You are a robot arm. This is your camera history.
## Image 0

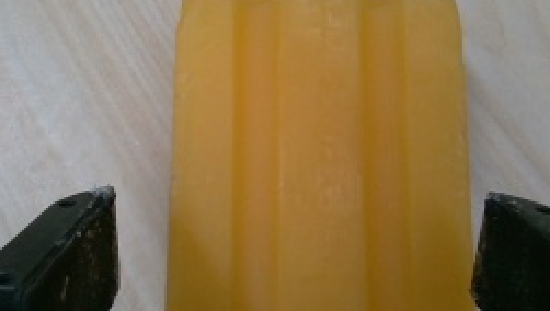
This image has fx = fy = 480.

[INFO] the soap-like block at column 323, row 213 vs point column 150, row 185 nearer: The soap-like block at column 323, row 213
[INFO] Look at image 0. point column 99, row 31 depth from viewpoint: 14.9cm
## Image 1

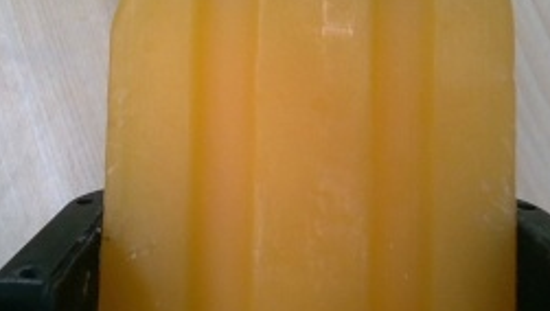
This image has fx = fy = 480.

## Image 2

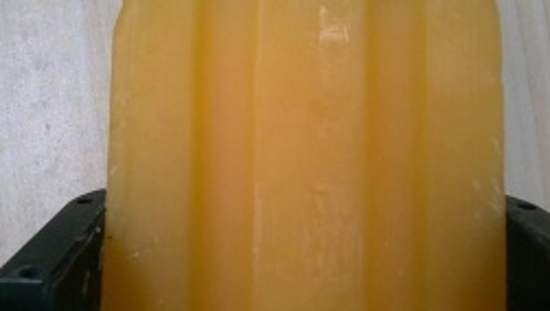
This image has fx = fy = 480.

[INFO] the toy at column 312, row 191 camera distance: 7.8cm
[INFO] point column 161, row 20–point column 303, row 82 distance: 2.7cm
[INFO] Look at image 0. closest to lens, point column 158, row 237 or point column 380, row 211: Point column 380, row 211
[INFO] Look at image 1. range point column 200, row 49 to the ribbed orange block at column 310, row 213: 3.2cm
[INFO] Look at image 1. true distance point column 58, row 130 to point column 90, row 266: 13.0cm
